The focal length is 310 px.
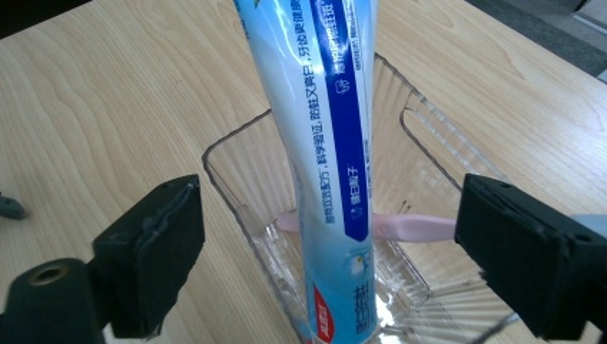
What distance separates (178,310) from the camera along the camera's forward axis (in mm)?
201

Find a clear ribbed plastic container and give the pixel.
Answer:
(236, 178)

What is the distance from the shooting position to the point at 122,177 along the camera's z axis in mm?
249

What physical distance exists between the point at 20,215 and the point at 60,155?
0.056 meters

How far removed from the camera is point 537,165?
23.5 cm

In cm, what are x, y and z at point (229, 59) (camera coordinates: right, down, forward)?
(-7.1, -10.9, 30.3)

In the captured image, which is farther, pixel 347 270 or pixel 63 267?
pixel 347 270

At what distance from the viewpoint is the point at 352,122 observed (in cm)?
11.0

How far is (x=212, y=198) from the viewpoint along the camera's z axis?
0.775 ft

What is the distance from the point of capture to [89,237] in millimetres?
227

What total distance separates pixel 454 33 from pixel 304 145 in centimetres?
27.2

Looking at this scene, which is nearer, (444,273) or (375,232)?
(375,232)

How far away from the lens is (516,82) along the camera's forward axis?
0.893ft

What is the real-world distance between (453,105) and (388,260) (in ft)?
0.483

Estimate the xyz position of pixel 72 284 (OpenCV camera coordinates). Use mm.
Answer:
(-43, 21, 57)

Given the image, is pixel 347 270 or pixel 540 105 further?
pixel 540 105

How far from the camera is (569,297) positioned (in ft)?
0.201

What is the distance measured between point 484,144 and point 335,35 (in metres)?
0.198
